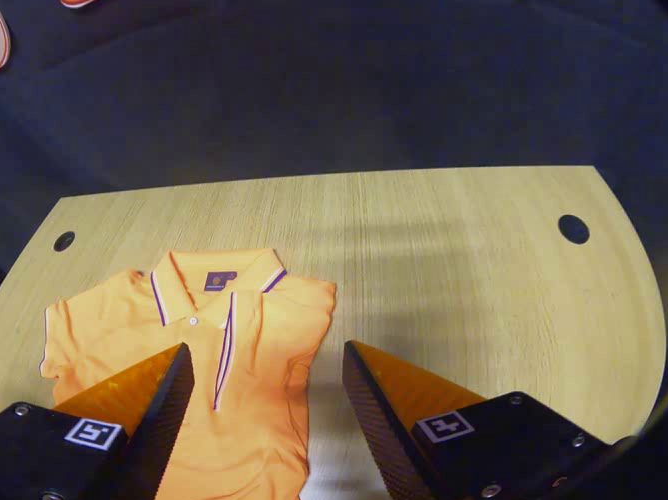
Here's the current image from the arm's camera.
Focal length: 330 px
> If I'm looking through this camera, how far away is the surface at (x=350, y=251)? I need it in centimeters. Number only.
37.9
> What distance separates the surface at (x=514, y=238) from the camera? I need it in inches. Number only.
14.0
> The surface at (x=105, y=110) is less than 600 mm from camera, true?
yes
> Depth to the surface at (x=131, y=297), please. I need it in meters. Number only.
0.340
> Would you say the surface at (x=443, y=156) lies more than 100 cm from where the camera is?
no
